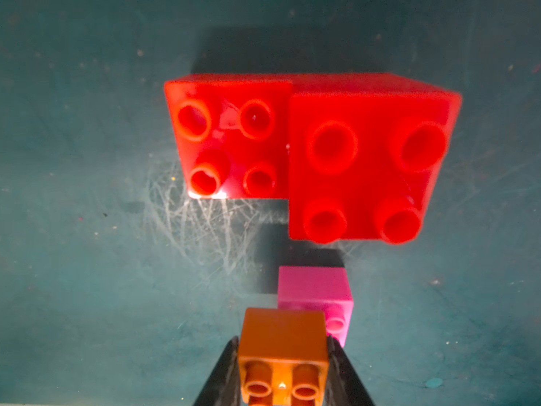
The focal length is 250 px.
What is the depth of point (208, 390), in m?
0.068
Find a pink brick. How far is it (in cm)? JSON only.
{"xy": [311, 287], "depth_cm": 10.5}
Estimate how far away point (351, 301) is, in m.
0.099
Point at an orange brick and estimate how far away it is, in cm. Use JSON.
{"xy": [284, 336], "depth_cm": 8.6}
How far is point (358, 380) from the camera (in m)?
0.075
